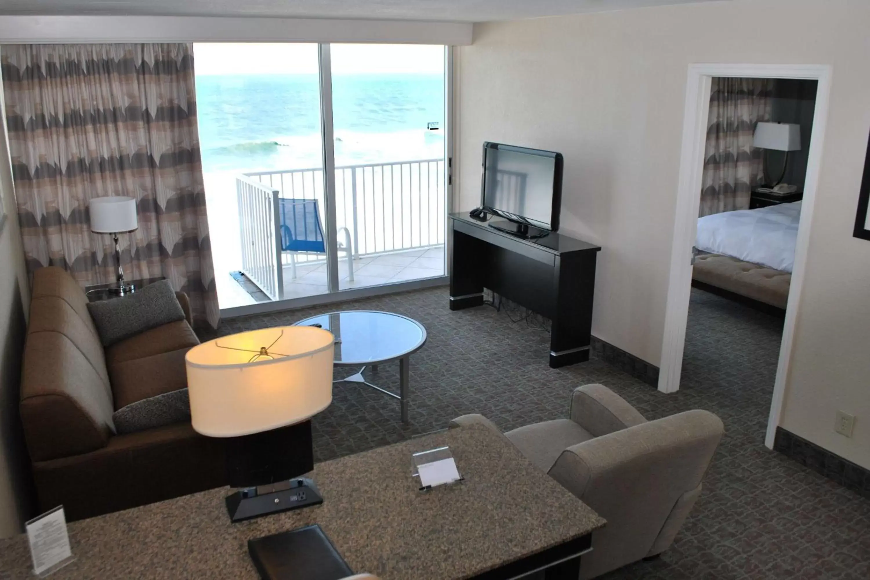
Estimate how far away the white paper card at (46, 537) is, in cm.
174.7
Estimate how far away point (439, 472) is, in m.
2.100
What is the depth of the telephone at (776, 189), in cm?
702.0
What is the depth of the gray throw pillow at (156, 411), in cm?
282.6
